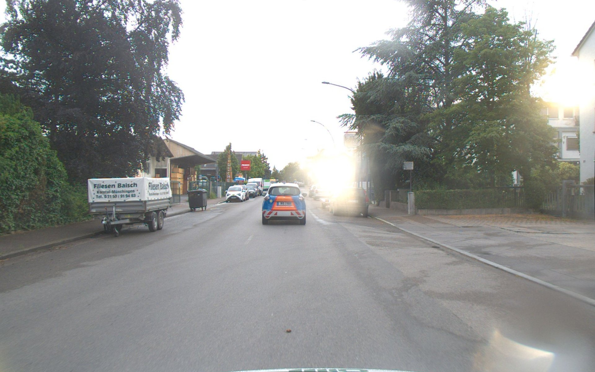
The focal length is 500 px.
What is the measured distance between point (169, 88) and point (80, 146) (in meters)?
5.42

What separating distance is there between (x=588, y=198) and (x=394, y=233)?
552 inches

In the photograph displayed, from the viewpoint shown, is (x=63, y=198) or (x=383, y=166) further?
(x=383, y=166)

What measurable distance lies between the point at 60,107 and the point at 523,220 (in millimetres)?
20512

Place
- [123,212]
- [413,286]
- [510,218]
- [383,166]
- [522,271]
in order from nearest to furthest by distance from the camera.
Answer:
[413,286] → [522,271] → [123,212] → [510,218] → [383,166]

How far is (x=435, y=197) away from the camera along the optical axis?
24208mm

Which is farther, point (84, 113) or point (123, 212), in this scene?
point (84, 113)

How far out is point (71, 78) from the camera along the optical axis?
2579 centimetres

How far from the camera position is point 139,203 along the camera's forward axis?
52.7 feet

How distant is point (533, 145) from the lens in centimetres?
2498

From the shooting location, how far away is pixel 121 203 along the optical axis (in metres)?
16.1

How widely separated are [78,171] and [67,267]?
12327 mm

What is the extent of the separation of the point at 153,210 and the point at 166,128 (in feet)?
25.6

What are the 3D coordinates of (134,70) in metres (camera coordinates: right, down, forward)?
(-7.39, -4.73, 22.04)

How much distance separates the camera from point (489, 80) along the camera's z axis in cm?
2502

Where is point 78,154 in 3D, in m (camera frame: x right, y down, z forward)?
(-9.54, -1.14, 21.33)

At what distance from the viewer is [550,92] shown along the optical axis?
27735 mm

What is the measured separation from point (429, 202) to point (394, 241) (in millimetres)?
10501

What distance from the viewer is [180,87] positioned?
26.2 metres

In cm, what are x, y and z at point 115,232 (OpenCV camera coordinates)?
(-583, 146, 1559)

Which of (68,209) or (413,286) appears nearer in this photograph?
(413,286)

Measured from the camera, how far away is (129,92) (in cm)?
2283

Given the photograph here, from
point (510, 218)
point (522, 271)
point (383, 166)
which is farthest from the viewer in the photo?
point (383, 166)
